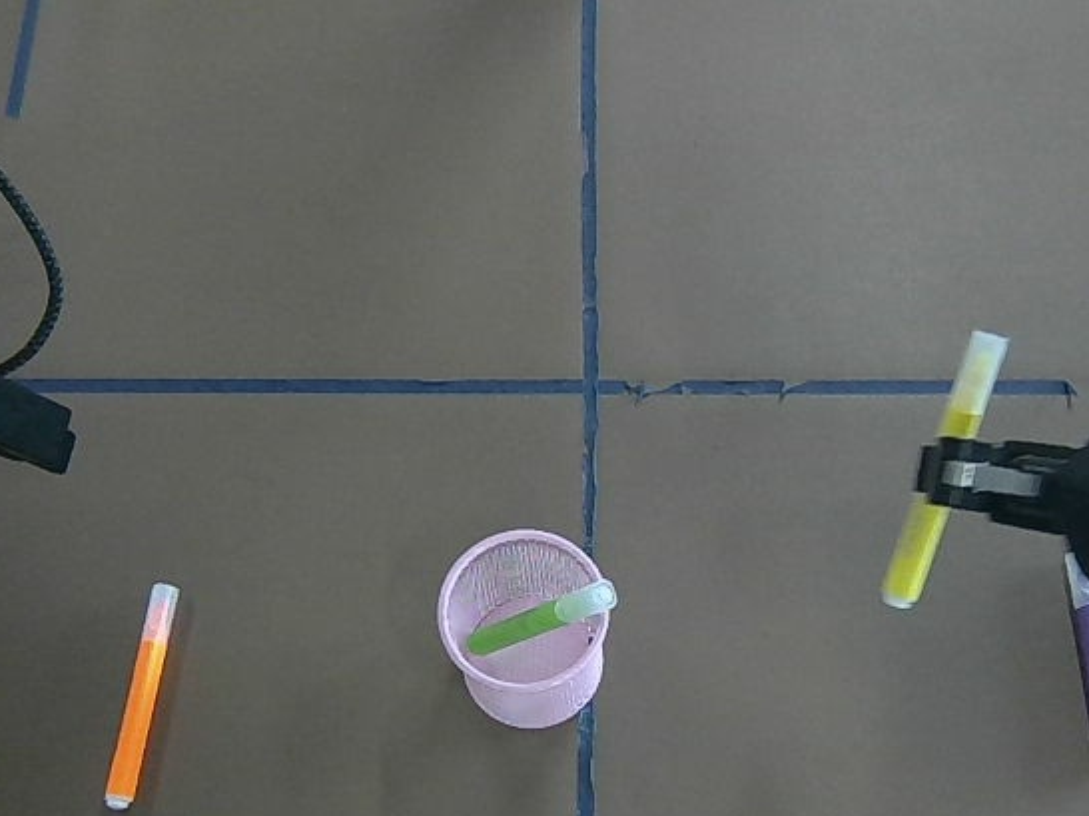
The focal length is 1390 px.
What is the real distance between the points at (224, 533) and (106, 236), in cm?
23.6
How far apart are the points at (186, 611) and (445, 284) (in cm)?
27.3
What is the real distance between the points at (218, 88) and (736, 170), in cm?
36.7
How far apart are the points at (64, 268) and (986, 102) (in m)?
0.642
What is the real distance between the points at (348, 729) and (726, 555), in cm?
25.0
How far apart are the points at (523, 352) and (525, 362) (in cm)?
0.7
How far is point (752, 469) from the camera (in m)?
0.884
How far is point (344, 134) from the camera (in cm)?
97.2
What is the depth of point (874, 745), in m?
0.818
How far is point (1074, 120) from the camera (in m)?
0.976
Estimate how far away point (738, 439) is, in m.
0.889
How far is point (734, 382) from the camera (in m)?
0.898
